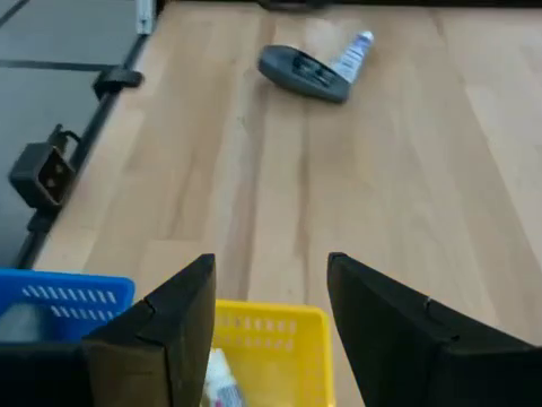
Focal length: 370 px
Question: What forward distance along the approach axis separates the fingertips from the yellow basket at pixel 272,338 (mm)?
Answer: 98 mm from the fingertips.

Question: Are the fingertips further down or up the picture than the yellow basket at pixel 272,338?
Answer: The fingertips are further up in the picture.

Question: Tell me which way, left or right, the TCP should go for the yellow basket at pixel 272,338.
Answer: Right, judging by the image.

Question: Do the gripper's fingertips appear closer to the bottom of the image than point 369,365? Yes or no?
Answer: No.

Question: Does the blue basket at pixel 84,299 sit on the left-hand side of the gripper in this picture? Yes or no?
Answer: yes

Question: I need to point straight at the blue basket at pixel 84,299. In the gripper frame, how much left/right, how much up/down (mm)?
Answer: The gripper should go 114 mm to the left and 90 mm down.

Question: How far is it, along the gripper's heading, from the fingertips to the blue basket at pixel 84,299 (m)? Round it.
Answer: Roughly 0.11 m.

